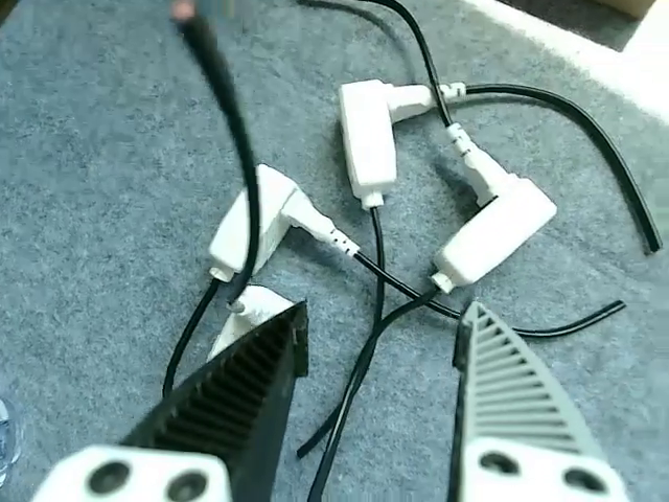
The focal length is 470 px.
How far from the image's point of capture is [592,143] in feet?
0.714

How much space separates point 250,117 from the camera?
248mm

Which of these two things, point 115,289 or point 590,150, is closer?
point 590,150

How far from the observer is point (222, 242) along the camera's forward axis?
21.1 centimetres

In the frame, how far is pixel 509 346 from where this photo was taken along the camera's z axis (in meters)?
0.109

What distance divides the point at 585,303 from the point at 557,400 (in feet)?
0.446

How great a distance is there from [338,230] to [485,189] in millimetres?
66

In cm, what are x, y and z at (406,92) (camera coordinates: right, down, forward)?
(3.2, -7.2, 21.4)

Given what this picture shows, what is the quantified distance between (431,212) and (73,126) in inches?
7.98

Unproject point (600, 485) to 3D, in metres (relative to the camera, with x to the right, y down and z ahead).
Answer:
(0.040, 0.035, 0.071)

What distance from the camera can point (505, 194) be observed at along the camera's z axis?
19.3cm

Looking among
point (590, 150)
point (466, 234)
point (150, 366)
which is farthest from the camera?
point (150, 366)

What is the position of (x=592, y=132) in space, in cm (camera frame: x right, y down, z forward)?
(11.9, -5.5, 21.8)

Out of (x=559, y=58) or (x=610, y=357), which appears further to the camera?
(x=559, y=58)

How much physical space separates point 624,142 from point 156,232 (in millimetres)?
232

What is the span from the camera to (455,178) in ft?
0.743

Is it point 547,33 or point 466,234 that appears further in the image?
point 547,33

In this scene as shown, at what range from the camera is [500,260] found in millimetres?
189

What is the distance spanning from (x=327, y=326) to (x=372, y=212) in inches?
2.33

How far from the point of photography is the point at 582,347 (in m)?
0.207

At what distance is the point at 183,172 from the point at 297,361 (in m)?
0.163

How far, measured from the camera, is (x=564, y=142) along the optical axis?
22.0 cm

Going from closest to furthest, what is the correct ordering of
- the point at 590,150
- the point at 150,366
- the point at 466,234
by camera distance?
the point at 466,234 < the point at 590,150 < the point at 150,366
